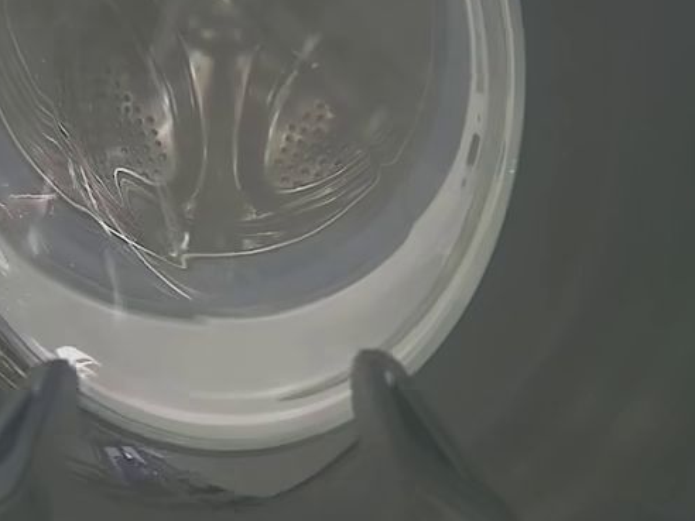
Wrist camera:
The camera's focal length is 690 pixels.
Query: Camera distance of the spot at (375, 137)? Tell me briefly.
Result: That's 16.8 inches.
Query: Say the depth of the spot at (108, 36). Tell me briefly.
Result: Roughly 15.6 inches from the viewpoint.
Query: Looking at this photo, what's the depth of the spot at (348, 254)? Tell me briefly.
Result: Around 17.6 inches.
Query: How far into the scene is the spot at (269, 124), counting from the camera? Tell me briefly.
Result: 16.9 inches, roughly.
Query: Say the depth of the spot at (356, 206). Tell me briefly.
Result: The depth is 17.4 inches.
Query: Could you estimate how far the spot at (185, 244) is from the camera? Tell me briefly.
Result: I'd say 17.7 inches.
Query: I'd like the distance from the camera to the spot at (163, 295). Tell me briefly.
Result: Maybe 17.5 inches.
